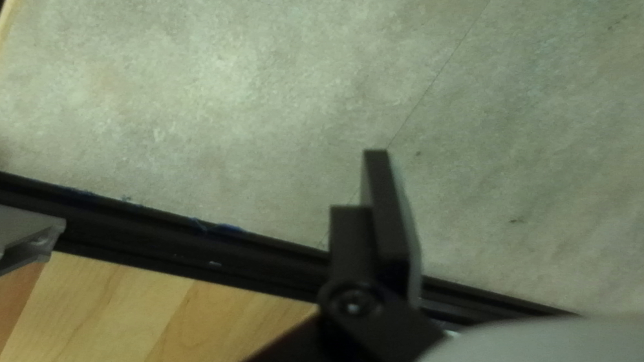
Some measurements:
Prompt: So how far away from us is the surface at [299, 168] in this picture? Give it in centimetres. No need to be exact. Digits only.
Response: 32

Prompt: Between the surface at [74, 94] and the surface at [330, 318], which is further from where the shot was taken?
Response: surface at [74, 94]

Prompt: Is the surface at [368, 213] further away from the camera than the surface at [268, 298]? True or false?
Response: False.

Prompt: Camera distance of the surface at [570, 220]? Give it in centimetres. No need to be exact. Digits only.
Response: 40

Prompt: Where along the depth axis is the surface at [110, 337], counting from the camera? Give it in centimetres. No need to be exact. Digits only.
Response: 36

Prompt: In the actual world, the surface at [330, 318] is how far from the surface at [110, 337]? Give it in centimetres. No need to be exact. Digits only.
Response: 29

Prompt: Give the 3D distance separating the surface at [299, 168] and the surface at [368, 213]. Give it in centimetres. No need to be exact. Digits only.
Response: 19

